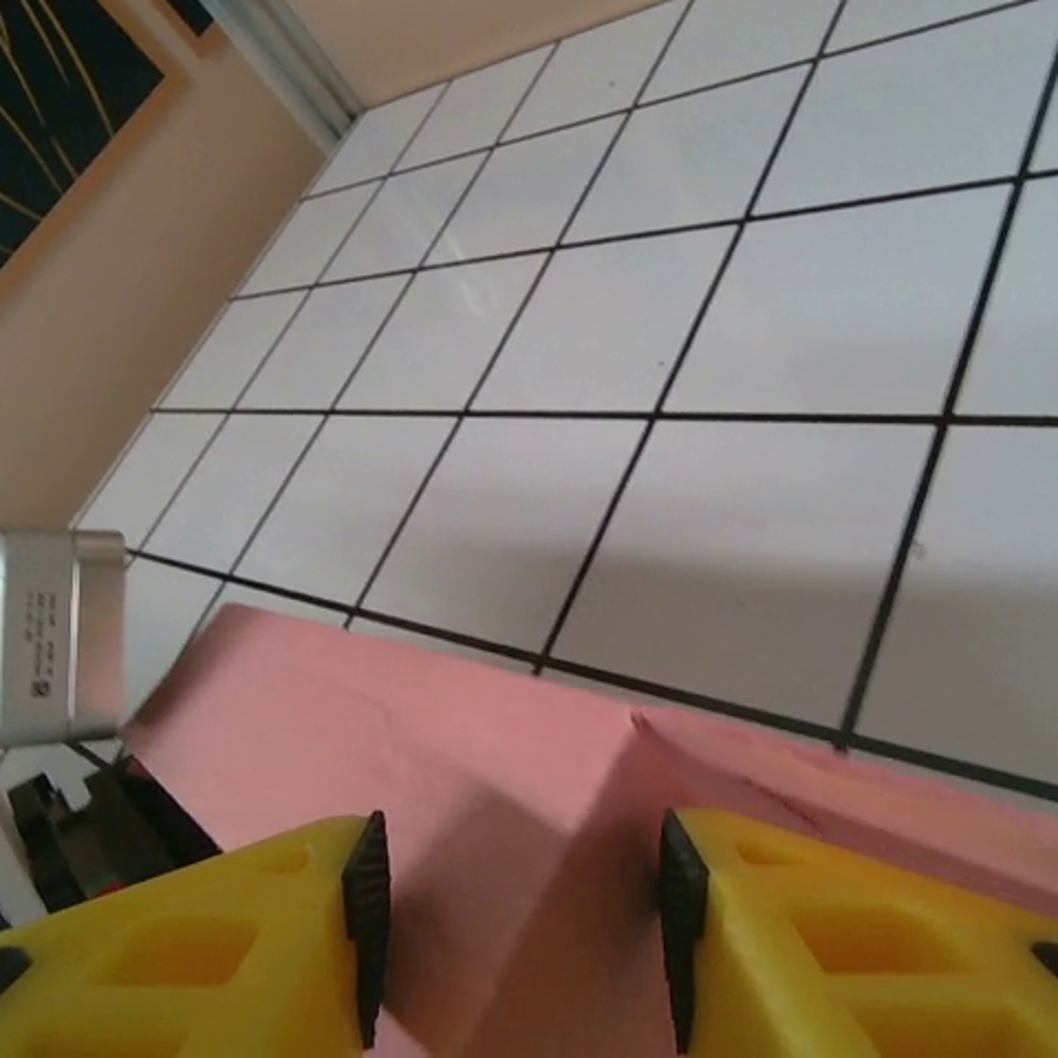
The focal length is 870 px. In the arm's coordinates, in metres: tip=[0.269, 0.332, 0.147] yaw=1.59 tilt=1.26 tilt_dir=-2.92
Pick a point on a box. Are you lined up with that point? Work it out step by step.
Box: pixel (649, 741)
Where the gripper would land if lowered vertically: (523, 859)
Error right in the image ≈ 0.016 m
Error up in the image ≈ 0.009 m
Image right, in the arm's axes = (cos(yaw), sin(yaw)) = (cos(1.59), sin(1.59)) = (-0.019, 1.000)
Image up, in the arm's axes = (-sin(yaw), cos(yaw)) = (-1.000, -0.019)
Move = error right × image right + error up × image up = 0.016 × (-0.019, 1.000) + 0.009 × (-1.000, -0.019) = (-0.009, 0.016) m
Target = tip + move = (0.269, 0.332) + (-0.009, 0.016) = (0.260, 0.348) m
Distance to move = √((-0.009)² + 0.016²) = 0.018 m
Lined up (within 0.02 m)? 0.018 < 0.02, so yes
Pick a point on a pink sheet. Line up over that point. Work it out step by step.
Pink sheet: pixel (461, 750)
Where the gripper would land if lowered vertically: (523, 859)
Error right in the image ≈ -0.008 m
Error up in the image ≈ 0.015 m
Image right, in the arm's axes = (cos(yaw), sin(yaw)) = (cos(1.59), sin(1.59)) = (-0.019, 1.000)
Image up, in the arm's axes = (-sin(yaw), cos(yaw)) = (-1.000, -0.019)
Move = error right × image right + error up × image up = -0.008 × (-0.019, 1.000) + 0.015 × (-1.000, -0.019) = (-0.015, -0.008) m
Target = tip + move = (0.269, 0.332) + (-0.015, -0.008) = (0.254, 0.324) m
Distance to move = √((-0.015)² + (-0.008)²) = 0.017 m
Already lined up (within 0.02 m)? 0.017 < 0.02, so yes
